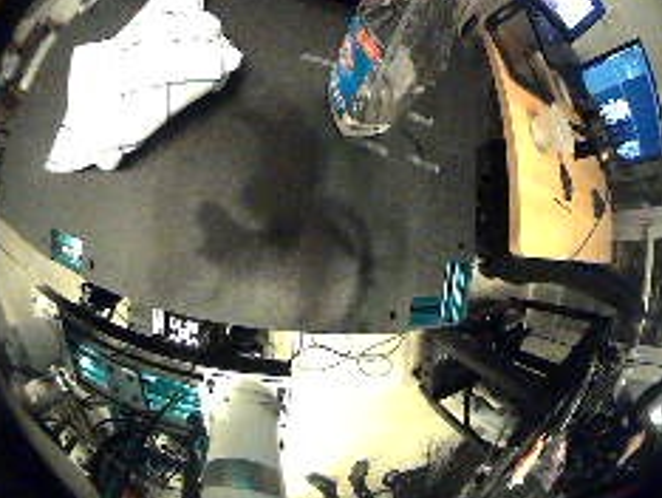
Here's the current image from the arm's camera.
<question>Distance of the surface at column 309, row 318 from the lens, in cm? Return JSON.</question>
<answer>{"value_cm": 22.0}</answer>
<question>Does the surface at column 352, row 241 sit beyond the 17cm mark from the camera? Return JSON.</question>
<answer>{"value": true}</answer>
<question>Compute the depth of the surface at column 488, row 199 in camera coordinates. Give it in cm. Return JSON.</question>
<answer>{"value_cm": 69.2}</answer>
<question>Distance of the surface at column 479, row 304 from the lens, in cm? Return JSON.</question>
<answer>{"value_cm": 125.3}</answer>
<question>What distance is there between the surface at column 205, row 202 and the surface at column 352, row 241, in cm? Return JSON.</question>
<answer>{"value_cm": 15.8}</answer>
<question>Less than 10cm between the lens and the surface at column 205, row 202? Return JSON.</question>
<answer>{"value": false}</answer>
